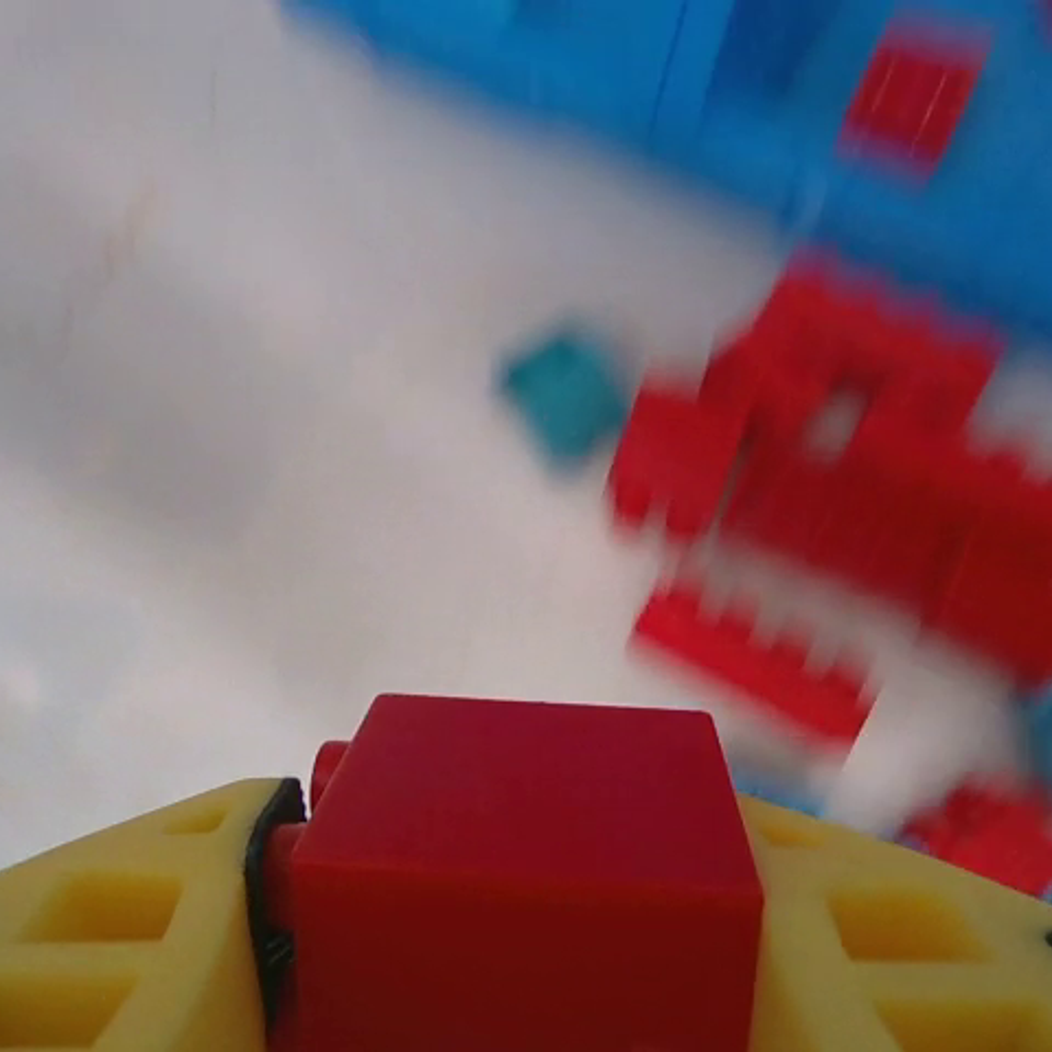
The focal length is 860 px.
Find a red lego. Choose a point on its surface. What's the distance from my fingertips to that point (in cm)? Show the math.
Where the fingertips would meet: pixel (499, 834), depth ≈ 9.4 cm
Red lego: pixel (566, 842), depth ≈ 6.6 cm
Ahead = object depth - fingertip depth = 6.6 - 9.4 = -2.8 cm
Right of the fingertips ≈ 0.5 cm
Down from the fingertips ≈ -0.9 cm
Straight-line distance = √(ahead² + right² + down²) = √((-2.8)² + 0.5² + (-0.9)²) = 3.0 cm
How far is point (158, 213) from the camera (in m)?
0.337
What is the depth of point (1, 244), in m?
0.348
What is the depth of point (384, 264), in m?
0.313
